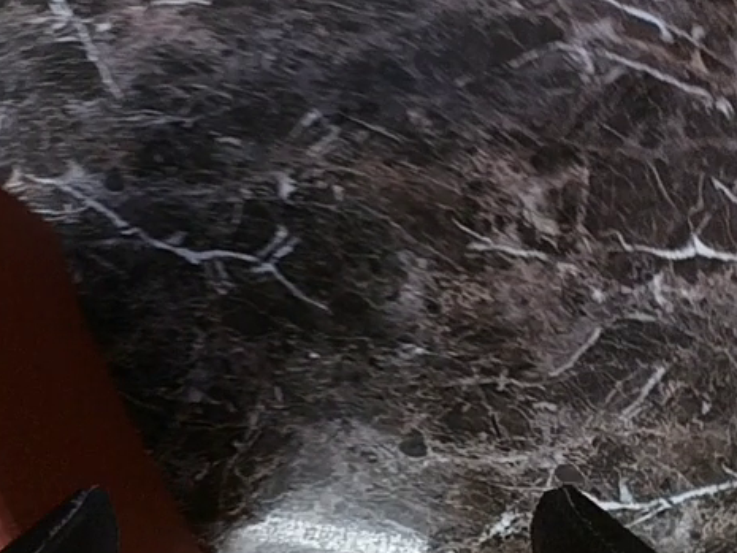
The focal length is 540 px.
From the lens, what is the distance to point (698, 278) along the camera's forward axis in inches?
12.09

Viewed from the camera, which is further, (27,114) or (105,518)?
(27,114)

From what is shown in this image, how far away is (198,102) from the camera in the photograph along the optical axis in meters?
0.319

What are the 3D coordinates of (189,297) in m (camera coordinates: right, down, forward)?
(-0.107, 0.013, 0.315)

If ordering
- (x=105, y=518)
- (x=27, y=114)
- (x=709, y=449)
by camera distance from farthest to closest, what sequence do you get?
1. (x=27, y=114)
2. (x=709, y=449)
3. (x=105, y=518)

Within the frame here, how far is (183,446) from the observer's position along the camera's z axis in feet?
1.021

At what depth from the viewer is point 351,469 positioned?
30.8 centimetres

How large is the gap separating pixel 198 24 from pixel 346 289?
0.200 metres

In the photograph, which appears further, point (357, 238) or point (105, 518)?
point (357, 238)

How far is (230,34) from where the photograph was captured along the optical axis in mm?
320

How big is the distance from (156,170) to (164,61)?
0.076 meters

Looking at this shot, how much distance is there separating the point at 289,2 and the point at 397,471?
301 millimetres

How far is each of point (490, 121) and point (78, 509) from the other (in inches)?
11.69

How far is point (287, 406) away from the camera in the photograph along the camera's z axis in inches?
12.23

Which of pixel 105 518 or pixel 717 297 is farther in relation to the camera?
pixel 717 297

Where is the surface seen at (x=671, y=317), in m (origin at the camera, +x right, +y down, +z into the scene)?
(0.191, 0.028, 0.307)

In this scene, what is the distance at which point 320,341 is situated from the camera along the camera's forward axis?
312 mm

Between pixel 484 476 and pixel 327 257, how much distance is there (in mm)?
161

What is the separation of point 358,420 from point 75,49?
0.317 m

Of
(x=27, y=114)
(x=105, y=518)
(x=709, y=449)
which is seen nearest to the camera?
(x=105, y=518)

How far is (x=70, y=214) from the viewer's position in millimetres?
319

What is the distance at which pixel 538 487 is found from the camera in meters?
0.305

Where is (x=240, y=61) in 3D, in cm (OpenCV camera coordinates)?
(-8.0, -13.7, 31.9)
